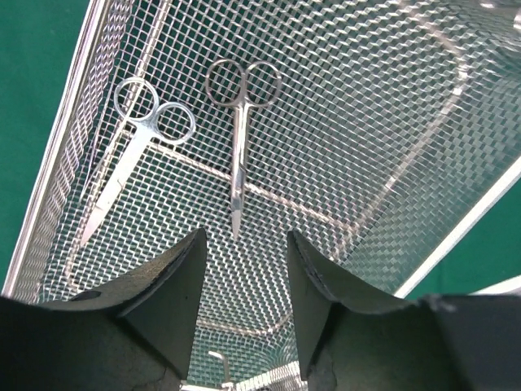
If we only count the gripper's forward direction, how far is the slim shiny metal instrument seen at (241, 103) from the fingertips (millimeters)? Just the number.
102
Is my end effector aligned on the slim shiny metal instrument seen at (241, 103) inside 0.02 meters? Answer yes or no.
Yes
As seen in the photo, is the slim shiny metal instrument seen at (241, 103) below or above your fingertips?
Above
